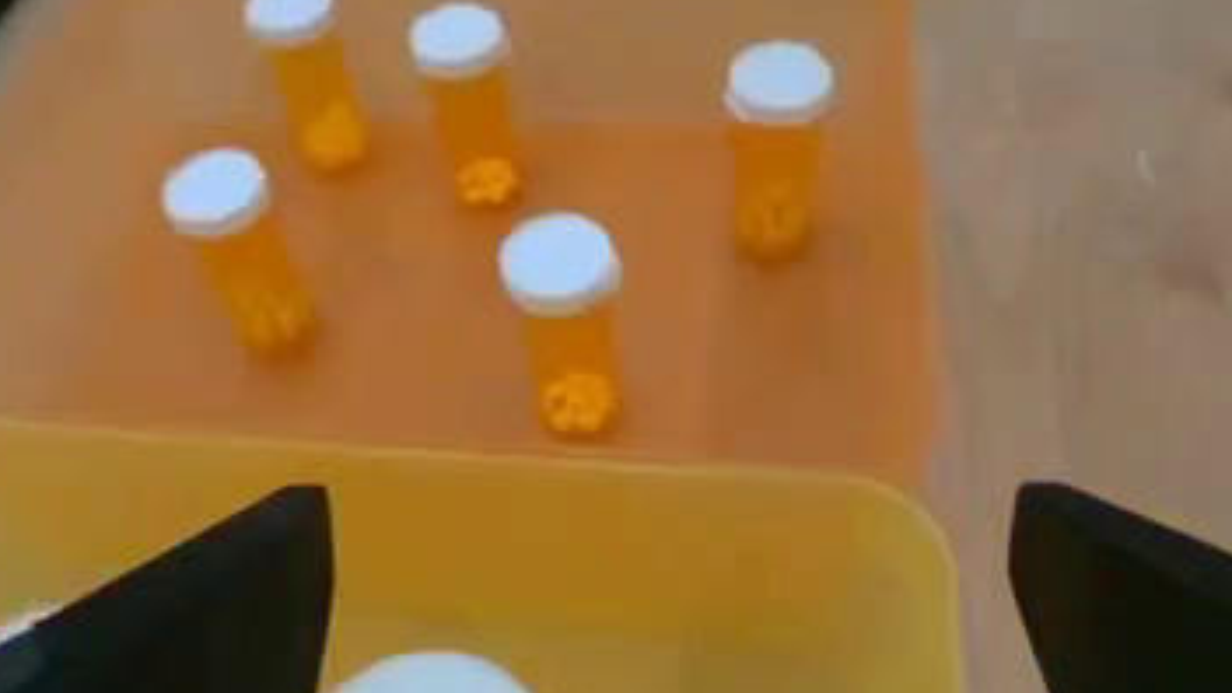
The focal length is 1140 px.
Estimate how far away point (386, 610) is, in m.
0.273
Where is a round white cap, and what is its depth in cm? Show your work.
Position in the image: (211, 190)
Opposite edges: (170, 216), (261, 171)
Span in the image = sqrt((261 - 170)**2 + (216 - 171)**2) = 102 px
Real span ~ 2.5 cm
Distance = focal length * real span / span in the image = 1140 * 2.5 / 102 = 27.9 cm
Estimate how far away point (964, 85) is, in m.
0.375
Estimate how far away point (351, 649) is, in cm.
27.0
